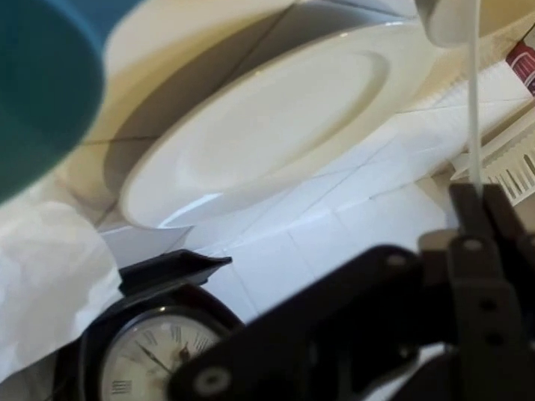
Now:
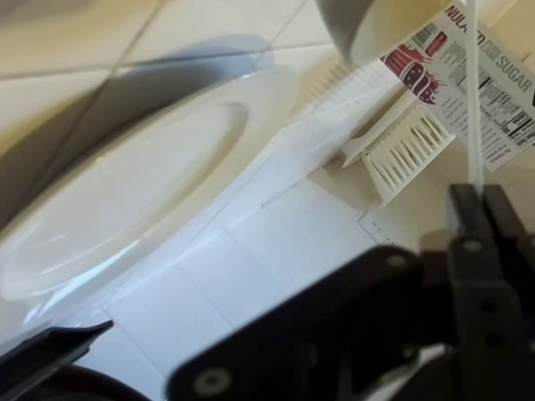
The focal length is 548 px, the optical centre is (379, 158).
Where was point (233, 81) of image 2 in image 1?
[387, 25]
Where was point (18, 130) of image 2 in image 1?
[224, 29]
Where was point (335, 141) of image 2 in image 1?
[449, 149]
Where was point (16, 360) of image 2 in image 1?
[154, 268]
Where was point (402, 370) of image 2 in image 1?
on the gripper
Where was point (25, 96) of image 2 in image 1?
out of view
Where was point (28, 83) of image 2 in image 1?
out of view
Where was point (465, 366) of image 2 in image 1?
on the gripper
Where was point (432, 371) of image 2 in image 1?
on the gripper
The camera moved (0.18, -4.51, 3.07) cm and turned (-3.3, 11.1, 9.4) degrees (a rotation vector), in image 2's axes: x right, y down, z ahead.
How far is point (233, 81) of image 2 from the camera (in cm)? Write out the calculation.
Same point in image 1: (387, 25)
Lens distortion: small
With the camera's turn undone = (387, 25) rotated by (3.3, -11.1, -9.4) degrees = (254, -3)
Disparity in y = -3 − 81 = -84 px
Pixels from centre = -3 − 158 = -161 px
Depth = (focal length × move down − pixels from centre × move ahead) ÷ disparity = (548 × (-4.51) − (-161) × 3.07) ÷ (-84) = (-2471.48 − (-494.27)) ÷ (-84) = -1977.21 ÷ (-84) = 23.5 cm
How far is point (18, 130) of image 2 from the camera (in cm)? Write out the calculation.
Same point in image 1: (224, 29)
Lens distortion: small
With the camera's turn undone = (224, 29) rotated by (3.3, -11.1, -9.4) degrees = (74, 22)
Disparity in y = 22 − 130 = -108 px
Pixels from centre = 22 − 158 = -136 px
Depth = (focal length × move down − pixels from centre × move ahead) ÷ disparity = (548 × (-4.51) − (-136) × 3.07) ÷ (-108) = (-2471.48 − (-417.52)) ÷ (-108) = -2053.96 ÷ (-108) = 19.0 cm
